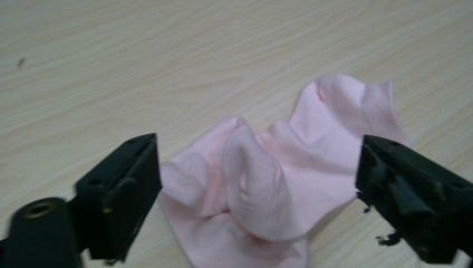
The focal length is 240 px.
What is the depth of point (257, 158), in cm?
15.5
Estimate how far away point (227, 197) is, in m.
0.16
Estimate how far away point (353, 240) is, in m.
0.16
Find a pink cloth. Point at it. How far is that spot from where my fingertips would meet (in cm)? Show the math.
Where the fingertips would meet: pixel (258, 147), depth ≈ 11.2 cm
Pink cloth: pixel (253, 187), depth ≈ 15.0 cm
Forward = object depth - fingertip depth = 15.0 - 11.2 = 3.8 cm
Right of the fingertips ≈ 0.1 cm
Down from the fingertips ≈ 2.7 cm
Distance = √(forward² + right² + down²) = √(3.8² + 0.1² + 2.7²) = 4.7 cm
